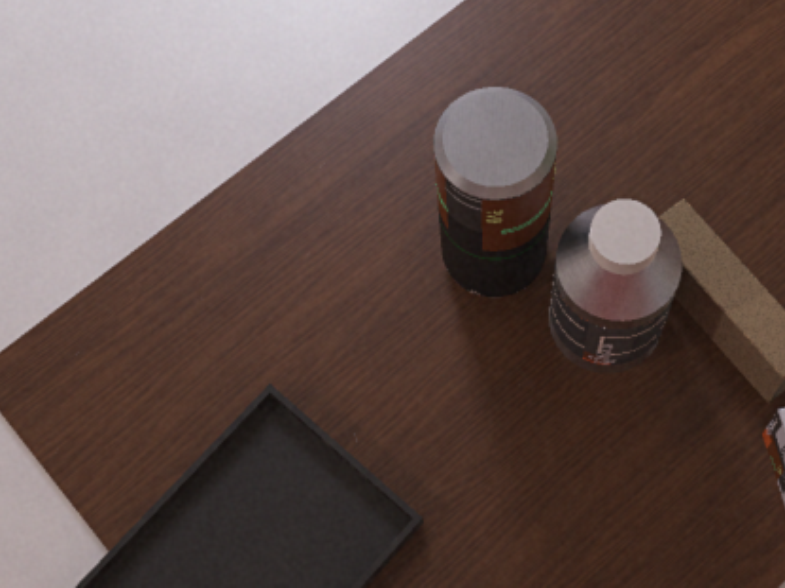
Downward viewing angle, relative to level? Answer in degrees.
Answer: 70
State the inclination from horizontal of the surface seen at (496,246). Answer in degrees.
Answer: 90
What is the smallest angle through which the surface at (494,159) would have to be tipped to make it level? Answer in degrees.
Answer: 0
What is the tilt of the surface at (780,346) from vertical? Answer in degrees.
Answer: 90
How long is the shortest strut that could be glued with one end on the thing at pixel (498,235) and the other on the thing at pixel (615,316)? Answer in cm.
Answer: 1.2
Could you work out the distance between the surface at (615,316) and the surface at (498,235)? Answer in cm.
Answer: 6.4
